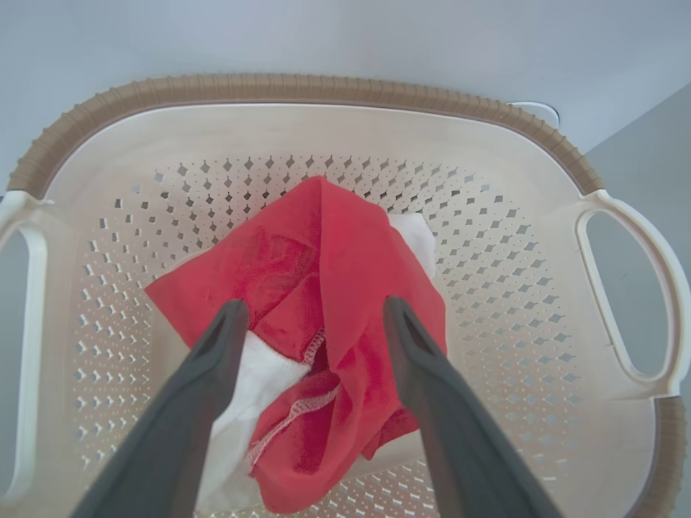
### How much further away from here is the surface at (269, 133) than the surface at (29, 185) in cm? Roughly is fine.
Approx. 7 cm.

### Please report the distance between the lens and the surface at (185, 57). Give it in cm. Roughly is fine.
Approx. 17 cm.

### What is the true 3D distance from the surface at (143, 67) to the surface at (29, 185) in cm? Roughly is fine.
Approx. 8 cm.

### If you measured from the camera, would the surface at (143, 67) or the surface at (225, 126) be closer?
The surface at (143, 67).

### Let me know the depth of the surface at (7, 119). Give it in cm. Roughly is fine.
Approx. 17 cm.

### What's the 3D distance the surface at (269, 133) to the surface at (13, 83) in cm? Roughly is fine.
Approx. 13 cm.

